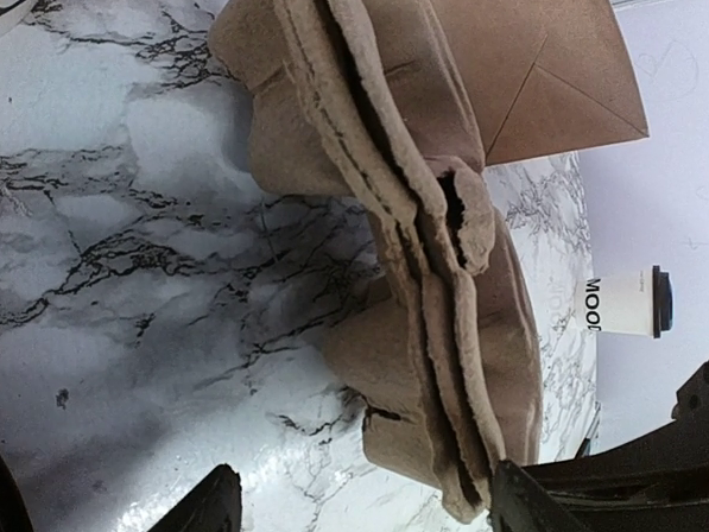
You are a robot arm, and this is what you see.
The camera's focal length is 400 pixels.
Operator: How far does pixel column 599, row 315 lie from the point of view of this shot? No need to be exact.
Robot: 42 centimeters
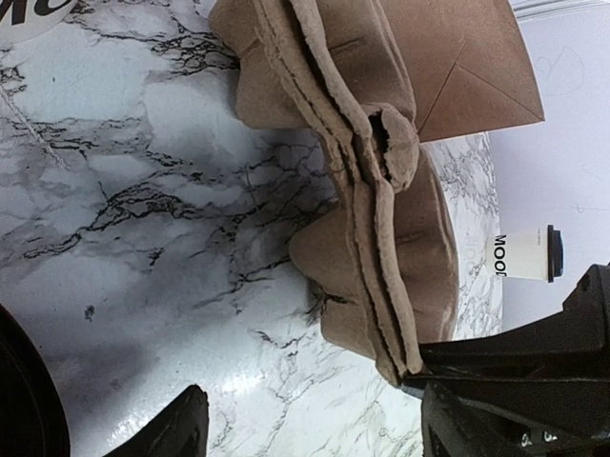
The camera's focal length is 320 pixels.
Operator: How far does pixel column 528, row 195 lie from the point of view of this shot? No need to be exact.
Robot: 56 centimeters
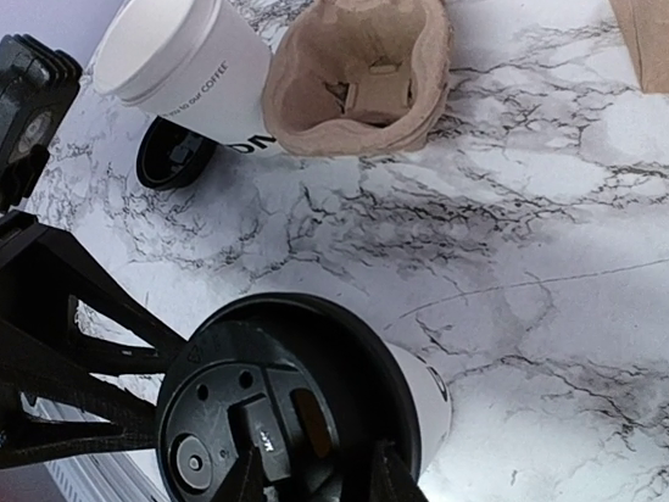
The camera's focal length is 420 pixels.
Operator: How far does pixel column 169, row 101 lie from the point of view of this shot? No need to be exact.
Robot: 20 centimeters
